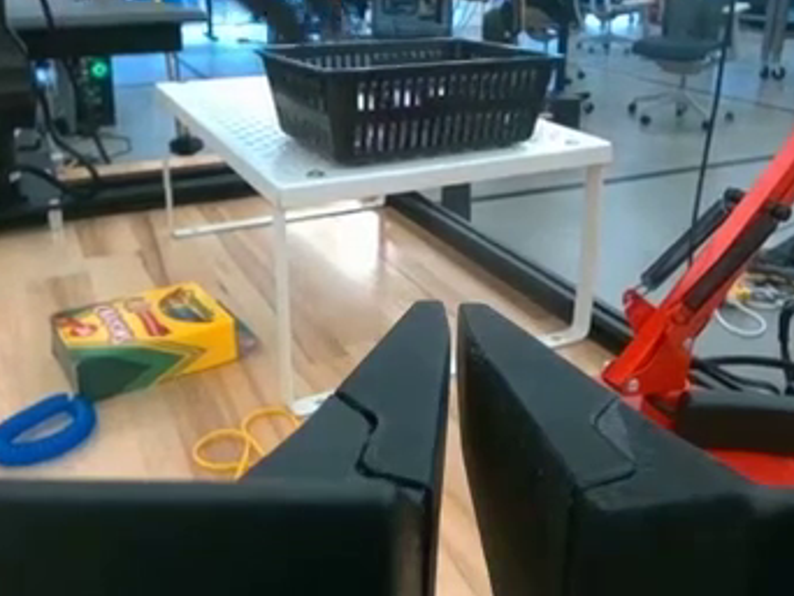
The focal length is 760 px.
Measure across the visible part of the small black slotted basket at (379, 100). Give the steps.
Physical span ≈ 15.6 cm
Edge pixels: (278, 107), (547, 91)
Span in the image = sqrt((547 - 278)^2 + (107 - 91)^2) = 269 px
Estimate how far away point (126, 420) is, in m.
0.416
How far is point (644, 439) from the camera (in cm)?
6.6
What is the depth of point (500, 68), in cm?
41.1
